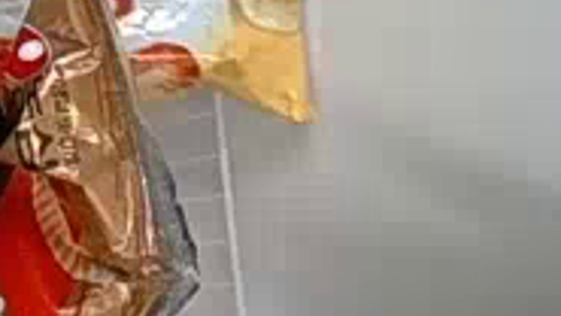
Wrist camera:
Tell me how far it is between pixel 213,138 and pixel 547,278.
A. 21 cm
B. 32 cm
A.
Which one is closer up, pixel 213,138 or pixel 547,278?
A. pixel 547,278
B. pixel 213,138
A.
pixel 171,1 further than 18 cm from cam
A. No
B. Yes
B.
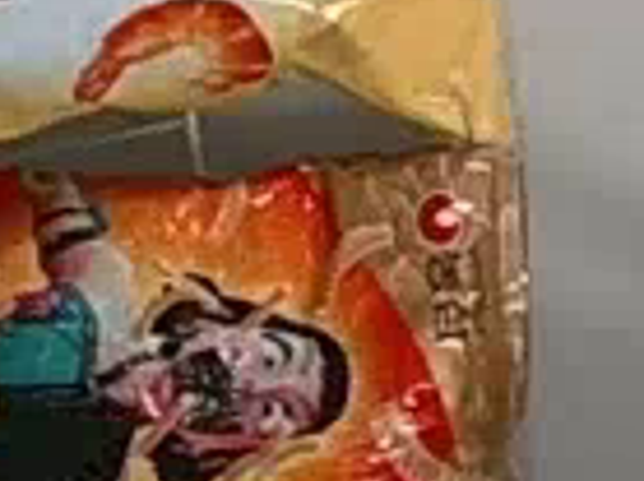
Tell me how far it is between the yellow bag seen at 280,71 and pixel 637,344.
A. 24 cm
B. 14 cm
B.
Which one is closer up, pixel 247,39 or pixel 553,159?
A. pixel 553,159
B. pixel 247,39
B.
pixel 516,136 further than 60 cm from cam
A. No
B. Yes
A.
